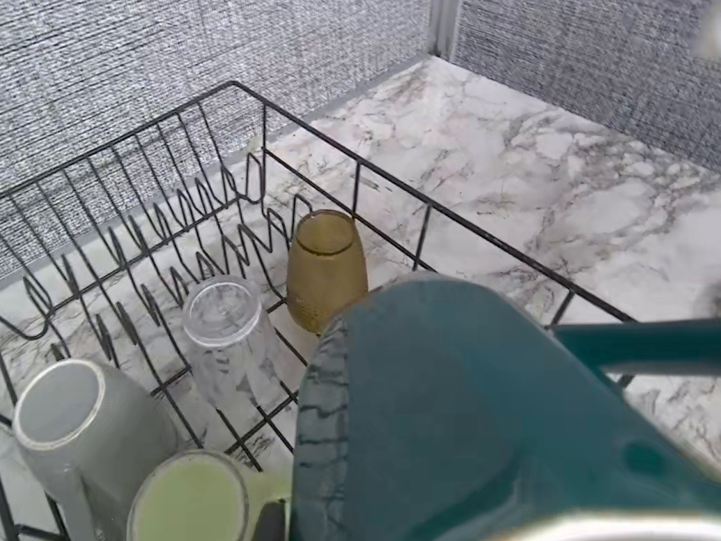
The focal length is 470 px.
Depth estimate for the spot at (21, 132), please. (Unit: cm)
Its depth is about 43.7 centimeters.
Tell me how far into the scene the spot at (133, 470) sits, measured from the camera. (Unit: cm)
Approximately 26.5 centimeters.
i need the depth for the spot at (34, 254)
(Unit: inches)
About 18.9 inches from the camera.
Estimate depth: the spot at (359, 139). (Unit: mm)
613 millimeters from the camera.
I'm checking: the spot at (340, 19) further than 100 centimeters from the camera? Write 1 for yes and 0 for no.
0
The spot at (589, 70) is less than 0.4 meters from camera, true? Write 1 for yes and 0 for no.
0
